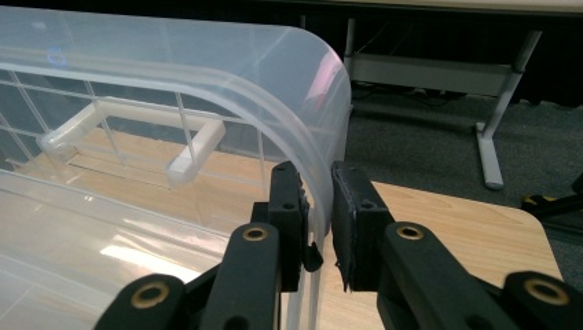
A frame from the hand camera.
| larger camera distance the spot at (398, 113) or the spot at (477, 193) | the spot at (398, 113) |
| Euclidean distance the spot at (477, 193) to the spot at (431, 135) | 44 centimetres |
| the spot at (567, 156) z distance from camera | 147 centimetres |
